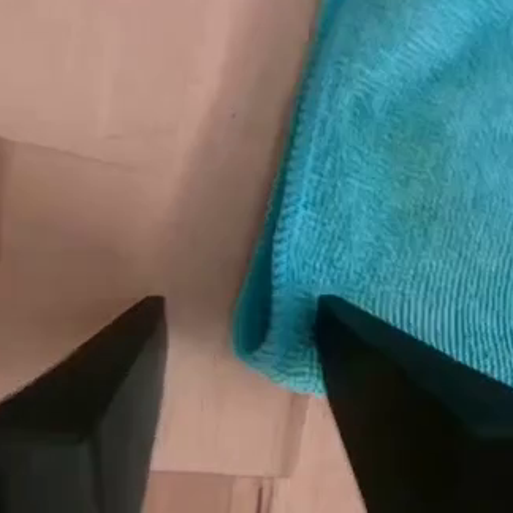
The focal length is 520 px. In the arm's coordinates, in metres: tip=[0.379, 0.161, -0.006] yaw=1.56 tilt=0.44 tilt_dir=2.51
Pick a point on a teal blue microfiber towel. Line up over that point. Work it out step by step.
Teal blue microfiber towel: pixel (482, 206)
Where the gripper would land: (241, 316)
Offset right in the image ≈ 0.054 m
Offset up in the image ≈ 0.024 m
Image right, in the arm's axes = (cos(yaw), sin(yaw)) = (cos(1.56), sin(1.56)) = (0.011, 1.000)
Image up, in the arm's axes = (-sin(yaw), cos(yaw)) = (-1.000, 0.011)
Move = offset right * image right + offset up * image up = 0.054 * (0.011, 1.000) + 0.024 * (-1.000, 0.011) = (-0.023, 0.054) m
Target = tip + move = (0.379, 0.161) + (-0.023, 0.054) = (0.356, 0.215) m
Distance to move = sqrt((-0.023)^2 + 0.054^2) = 0.059 m
Lined up before moving (within 0.02 m)? 0.059 >= 0.02, so no
